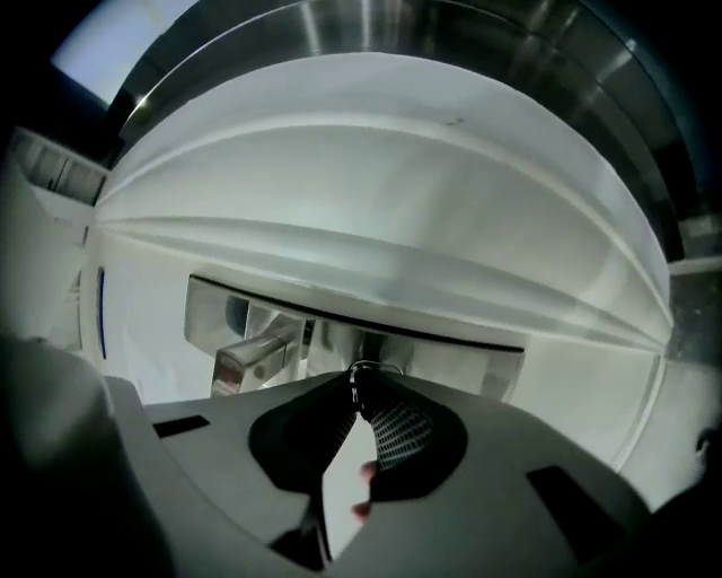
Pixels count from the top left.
Q1. Is the spot at (475, 210) farther from the camera than the steel lock plate at (226, 322), or is it the other way around? Reply in plain English.
A1. The farther one is the steel lock plate at (226, 322).

Q2. I need to know which of the spot at (359, 133) and the spot at (205, 323) is farther from the camera. Reply in plain English.
A2. I'd go with the spot at (205, 323).

Q3. What is the depth value of the spot at (417, 228)? In cm, please. Roughly is fine. Reply in plain English.
A3. That's 8 centimeters.

Q4. From the camera, how far is the spot at (417, 156)? In cm, please. Roughly is fine. Reply in plain English.
A4. Its depth is about 7 centimeters.

Q5. Give the depth of the spot at (482, 169) relative to the camera. In cm, please. Roughly is fine. Reply in plain English.
A5. I'd say 7 centimeters.

